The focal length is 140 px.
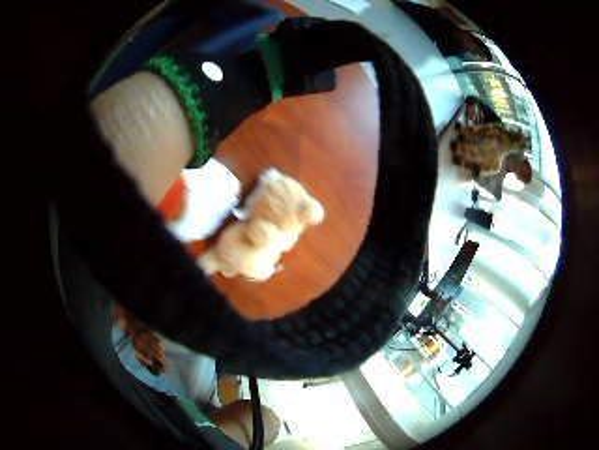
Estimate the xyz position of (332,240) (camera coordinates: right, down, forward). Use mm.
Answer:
(51, 44, 250)

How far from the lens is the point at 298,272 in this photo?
25.1cm

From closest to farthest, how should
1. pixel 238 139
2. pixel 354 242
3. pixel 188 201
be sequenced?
pixel 188 201
pixel 238 139
pixel 354 242

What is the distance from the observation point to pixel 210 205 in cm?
12.7

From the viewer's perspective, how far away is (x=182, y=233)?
11.7 cm

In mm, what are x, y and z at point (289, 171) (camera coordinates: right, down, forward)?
(-21, -63, 191)

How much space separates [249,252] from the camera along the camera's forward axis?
144 millimetres

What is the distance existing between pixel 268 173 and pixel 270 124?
2.73 inches

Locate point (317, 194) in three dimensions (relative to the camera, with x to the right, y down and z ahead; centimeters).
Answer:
(2.0, -3.5, 21.4)

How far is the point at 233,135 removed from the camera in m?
0.156

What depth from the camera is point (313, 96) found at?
0.164 m

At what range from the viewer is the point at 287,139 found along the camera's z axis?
177 mm

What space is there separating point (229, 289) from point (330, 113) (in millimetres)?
341

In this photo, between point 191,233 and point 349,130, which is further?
point 349,130

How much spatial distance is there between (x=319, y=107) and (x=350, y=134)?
64 mm

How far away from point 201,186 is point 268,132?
4.37 inches

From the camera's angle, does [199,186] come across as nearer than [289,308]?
Yes

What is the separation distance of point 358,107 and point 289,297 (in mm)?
371

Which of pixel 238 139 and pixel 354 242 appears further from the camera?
pixel 354 242

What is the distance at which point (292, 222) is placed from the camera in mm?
140

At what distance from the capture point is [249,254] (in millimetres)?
144

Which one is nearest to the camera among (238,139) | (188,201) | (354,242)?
(188,201)
